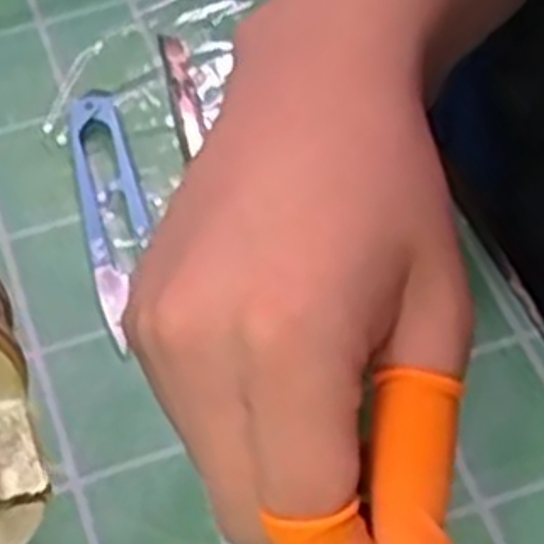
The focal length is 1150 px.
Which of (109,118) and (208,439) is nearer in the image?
(208,439)

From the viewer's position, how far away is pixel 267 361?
25.8cm

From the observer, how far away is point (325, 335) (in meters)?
0.26

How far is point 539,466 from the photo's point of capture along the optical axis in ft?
1.22

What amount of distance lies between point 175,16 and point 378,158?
0.20 meters

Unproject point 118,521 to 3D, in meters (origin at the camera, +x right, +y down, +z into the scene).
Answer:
(-0.048, 0.077, 0.360)

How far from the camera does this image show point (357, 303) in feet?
0.87

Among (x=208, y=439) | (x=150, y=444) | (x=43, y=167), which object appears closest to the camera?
(x=208, y=439)

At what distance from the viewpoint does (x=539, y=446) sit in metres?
0.37

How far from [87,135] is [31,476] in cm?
22.9

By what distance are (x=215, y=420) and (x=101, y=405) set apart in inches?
4.44

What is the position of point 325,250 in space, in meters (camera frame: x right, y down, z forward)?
(0.012, -0.005, 0.265)

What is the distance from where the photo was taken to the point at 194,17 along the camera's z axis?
463 millimetres

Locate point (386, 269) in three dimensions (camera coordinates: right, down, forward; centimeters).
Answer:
(2.7, -0.1, 27.3)

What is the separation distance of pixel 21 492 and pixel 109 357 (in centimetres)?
16.8

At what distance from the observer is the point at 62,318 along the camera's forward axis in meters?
0.39

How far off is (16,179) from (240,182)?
0.16 meters

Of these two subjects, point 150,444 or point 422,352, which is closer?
point 422,352

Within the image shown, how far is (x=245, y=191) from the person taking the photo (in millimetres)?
283

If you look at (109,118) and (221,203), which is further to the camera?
(109,118)

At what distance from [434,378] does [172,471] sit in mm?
115

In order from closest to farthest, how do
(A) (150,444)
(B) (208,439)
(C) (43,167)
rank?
(B) (208,439) < (A) (150,444) < (C) (43,167)

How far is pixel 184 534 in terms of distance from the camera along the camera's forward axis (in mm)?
357
